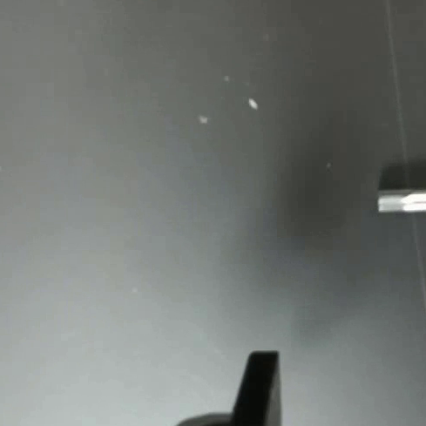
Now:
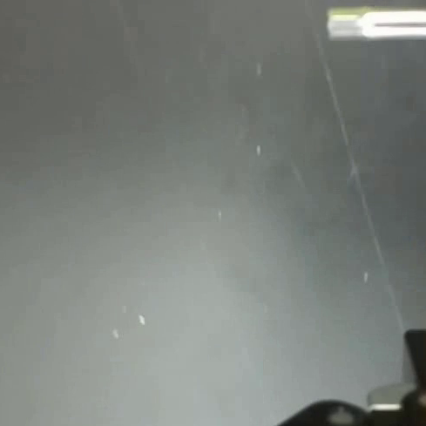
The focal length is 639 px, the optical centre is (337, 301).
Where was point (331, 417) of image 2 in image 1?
on the gripper
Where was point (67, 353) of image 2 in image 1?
[114, 142]
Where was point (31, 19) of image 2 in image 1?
out of view
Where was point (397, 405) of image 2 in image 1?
on the gripper
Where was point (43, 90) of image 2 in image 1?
out of view
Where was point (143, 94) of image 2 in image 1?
out of view
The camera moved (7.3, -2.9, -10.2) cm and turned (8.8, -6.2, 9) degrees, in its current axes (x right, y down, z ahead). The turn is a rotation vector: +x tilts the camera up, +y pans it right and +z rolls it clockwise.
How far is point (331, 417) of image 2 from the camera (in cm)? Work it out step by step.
Match in image 1: it moves with the camera, so can't triangulate
Estimated depth: about 11.9 cm
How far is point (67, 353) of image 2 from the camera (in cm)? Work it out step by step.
Match in image 1: (114, 142)
Lens distortion: small
With the camera's turn undone = (114, 142) rotated by (-8.8, 6.2, -9) degrees = (180, 276)
Disparity in x = 180 - 67 = 113 px
Pixels from centre = 180 - 337 = -157 px
Depth = (focal length * move right - pixels from centre * move ahead) / disparity = (639 * 7.3 - (-157) * (-10.2)) / 113 = (4664.7 - 1601.4) / 113 = 3063.3 / 113 = 27.1 cm
